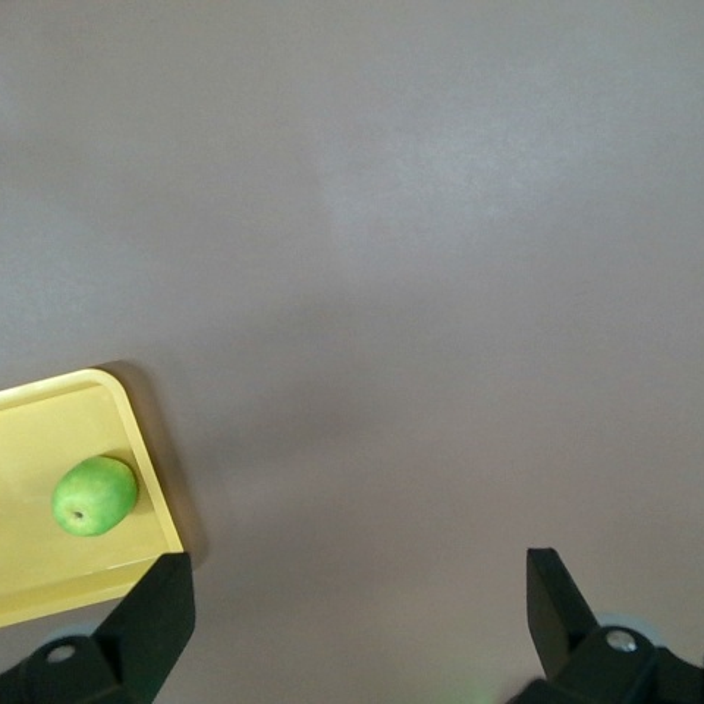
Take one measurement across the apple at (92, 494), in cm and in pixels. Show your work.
True size ≈ 7.5 cm
Opposite edges: (68, 471), (119, 521)
Apparent size = √((119 - 68)² + (521 - 471)²) = 71 px
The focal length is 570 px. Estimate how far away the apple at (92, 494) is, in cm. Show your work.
Distance from the camera = focal length · true size / apparent size = 570 · 7.5 / 71 = 60.2 cm
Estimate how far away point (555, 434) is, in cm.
65.1
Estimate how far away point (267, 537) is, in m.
0.671
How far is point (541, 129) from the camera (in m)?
0.581
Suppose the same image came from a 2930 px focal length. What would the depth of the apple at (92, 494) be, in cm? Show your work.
Distance from the camera = focal length · true size / apparent size = 2930 · 7.5 / 71 = 309.5 cm
